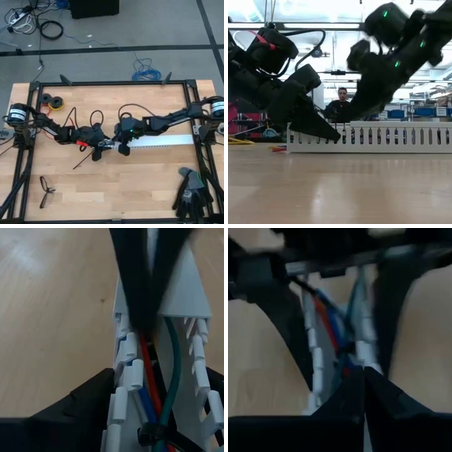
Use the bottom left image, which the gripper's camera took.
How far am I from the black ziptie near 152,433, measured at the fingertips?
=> around 0.030 meters
